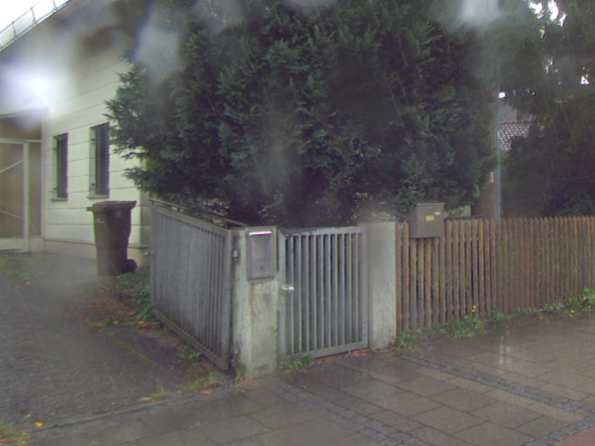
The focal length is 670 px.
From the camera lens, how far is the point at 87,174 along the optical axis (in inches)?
449

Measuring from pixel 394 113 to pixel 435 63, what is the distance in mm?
603

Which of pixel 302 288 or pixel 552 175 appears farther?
pixel 552 175

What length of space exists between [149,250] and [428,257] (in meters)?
2.65

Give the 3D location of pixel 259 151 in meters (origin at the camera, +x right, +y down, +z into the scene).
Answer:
(-0.32, -0.60, 5.91)

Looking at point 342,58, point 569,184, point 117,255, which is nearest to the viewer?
point 342,58

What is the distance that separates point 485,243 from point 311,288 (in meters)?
1.82

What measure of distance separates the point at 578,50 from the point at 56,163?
9555mm

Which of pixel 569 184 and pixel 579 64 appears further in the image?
pixel 569 184

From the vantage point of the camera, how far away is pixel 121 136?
273 inches

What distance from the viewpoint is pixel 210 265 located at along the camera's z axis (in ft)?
17.8

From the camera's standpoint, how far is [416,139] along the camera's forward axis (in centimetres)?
603

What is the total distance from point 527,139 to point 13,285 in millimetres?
10471

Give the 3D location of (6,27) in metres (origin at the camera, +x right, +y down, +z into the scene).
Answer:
(-5.15, -3.37, 12.32)

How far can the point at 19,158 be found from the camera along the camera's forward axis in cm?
1295

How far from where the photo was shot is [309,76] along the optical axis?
539 cm

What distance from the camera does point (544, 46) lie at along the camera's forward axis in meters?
10.3

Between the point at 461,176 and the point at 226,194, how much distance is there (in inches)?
97.1

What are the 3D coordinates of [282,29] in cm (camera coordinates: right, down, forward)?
(-12, -156, 556)

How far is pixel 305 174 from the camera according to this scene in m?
6.91

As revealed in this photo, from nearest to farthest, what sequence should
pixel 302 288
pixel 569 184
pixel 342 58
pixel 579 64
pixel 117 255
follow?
pixel 342 58 → pixel 302 288 → pixel 117 255 → pixel 579 64 → pixel 569 184

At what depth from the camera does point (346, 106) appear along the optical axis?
19.5 feet

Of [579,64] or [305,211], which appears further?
[579,64]
